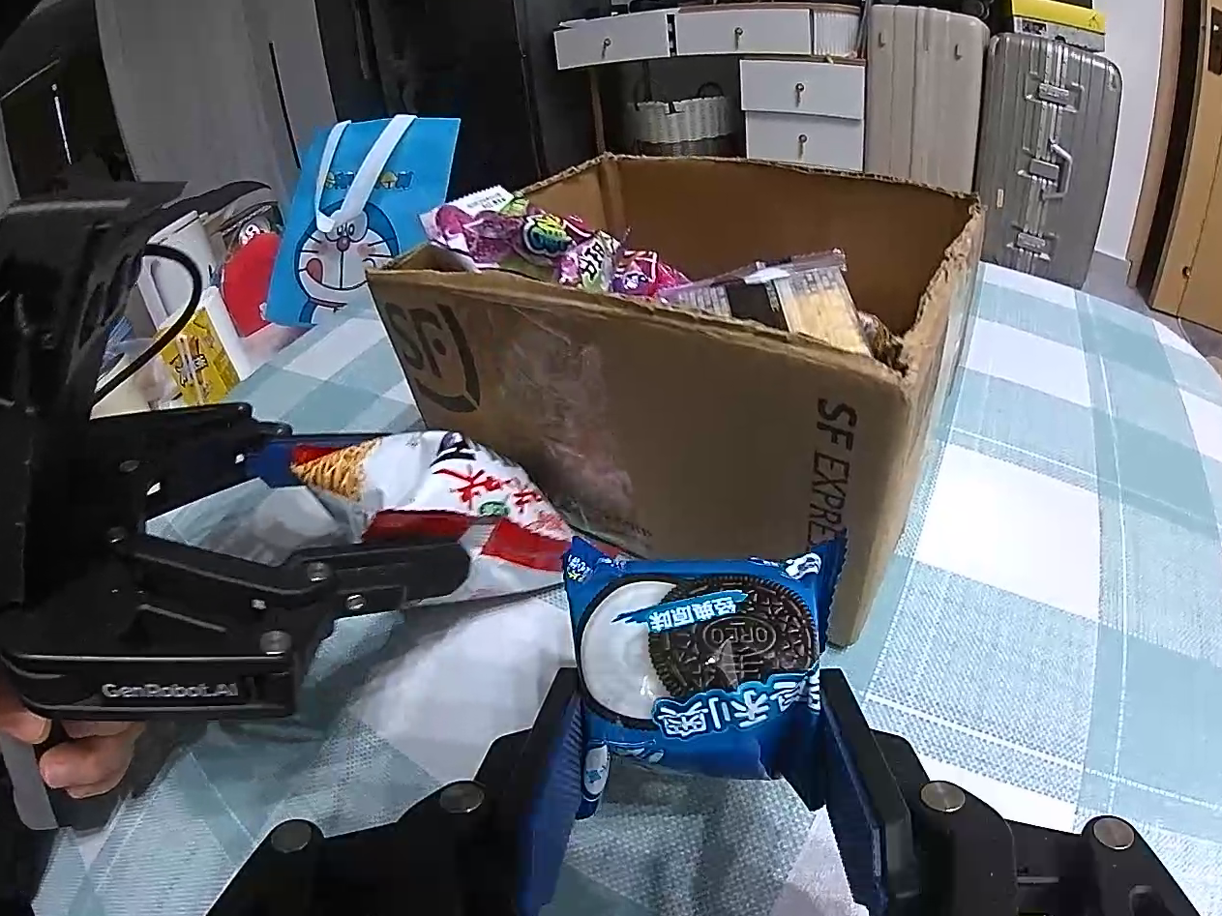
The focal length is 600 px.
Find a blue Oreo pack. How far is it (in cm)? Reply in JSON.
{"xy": [696, 658], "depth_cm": 10.4}
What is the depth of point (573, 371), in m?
0.152
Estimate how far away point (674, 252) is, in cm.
28.3
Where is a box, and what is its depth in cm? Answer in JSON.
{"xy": [673, 431], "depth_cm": 14.7}
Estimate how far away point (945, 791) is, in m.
0.073
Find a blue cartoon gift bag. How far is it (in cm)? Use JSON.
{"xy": [368, 187], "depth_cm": 46.6}
